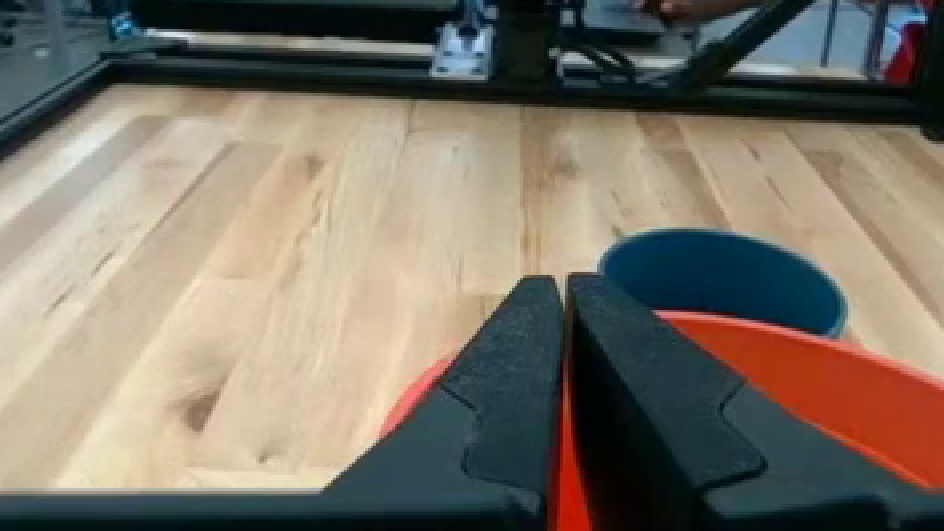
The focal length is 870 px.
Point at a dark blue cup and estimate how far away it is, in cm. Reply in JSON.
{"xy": [708, 273], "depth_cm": 31.5}
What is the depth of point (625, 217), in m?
0.560
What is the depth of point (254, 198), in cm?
55.9
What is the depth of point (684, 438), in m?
0.065
